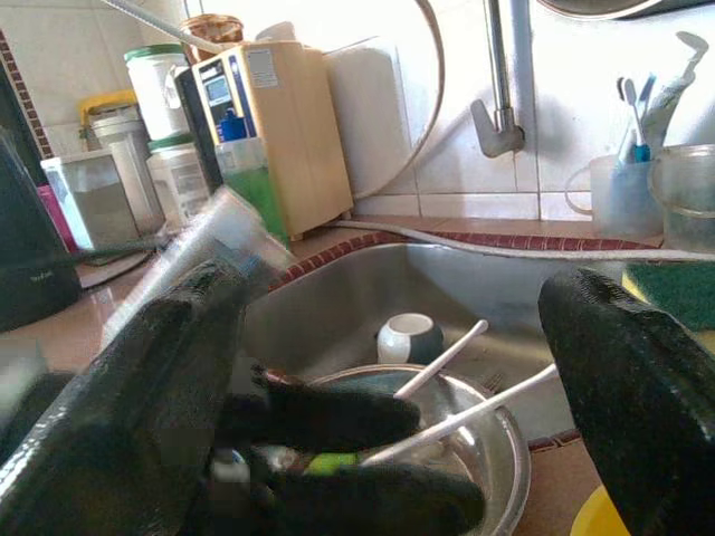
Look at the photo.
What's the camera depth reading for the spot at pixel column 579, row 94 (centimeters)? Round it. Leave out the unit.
50
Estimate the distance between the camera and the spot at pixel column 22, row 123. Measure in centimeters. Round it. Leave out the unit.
93
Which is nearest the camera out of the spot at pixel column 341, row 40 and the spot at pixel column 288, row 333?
spot at pixel column 288, row 333
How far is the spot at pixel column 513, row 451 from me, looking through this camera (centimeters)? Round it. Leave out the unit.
20
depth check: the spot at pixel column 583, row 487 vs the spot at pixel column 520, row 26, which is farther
spot at pixel column 520, row 26
